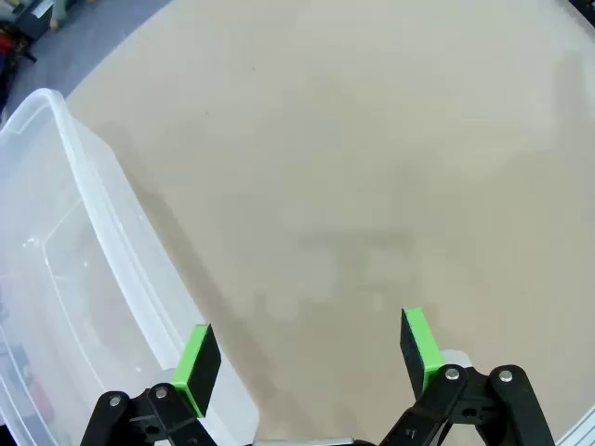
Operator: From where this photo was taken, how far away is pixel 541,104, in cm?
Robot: The distance from the camera to pixel 541,104 is 23.0 centimetres.
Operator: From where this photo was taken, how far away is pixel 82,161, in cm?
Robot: The distance from the camera to pixel 82,161 is 18.2 centimetres.
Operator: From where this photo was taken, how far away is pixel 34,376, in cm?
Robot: The distance from the camera to pixel 34,376 is 28.4 centimetres.
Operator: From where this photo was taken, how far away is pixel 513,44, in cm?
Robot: The distance from the camera to pixel 513,44 is 23.9 centimetres.
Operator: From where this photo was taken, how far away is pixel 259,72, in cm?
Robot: The distance from the camera to pixel 259,72 is 27.4 centimetres.
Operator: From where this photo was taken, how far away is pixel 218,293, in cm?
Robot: The distance from the camera to pixel 218,293 is 25.8 centimetres.
